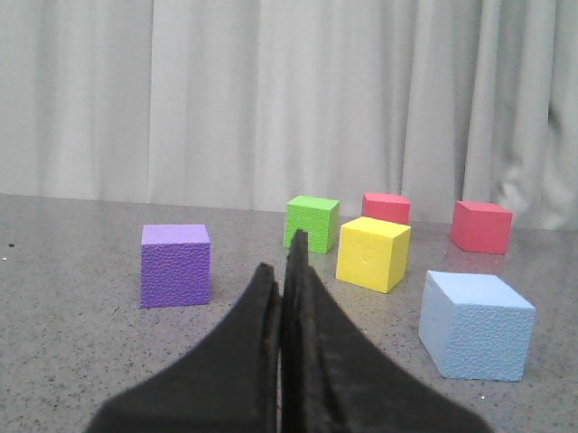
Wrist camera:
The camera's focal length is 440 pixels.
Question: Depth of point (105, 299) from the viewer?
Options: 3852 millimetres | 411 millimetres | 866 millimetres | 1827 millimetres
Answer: 411 millimetres

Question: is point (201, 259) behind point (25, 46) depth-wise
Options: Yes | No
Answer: No

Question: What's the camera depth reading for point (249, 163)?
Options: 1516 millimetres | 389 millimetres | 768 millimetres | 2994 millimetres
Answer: 768 millimetres

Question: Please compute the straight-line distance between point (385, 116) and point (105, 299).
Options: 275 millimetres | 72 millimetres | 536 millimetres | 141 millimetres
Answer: 536 millimetres

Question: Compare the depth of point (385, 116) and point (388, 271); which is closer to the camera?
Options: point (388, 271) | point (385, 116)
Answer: point (388, 271)

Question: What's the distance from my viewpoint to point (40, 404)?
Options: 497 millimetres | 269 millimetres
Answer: 269 millimetres

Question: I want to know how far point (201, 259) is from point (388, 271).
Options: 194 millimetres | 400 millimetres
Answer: 194 millimetres

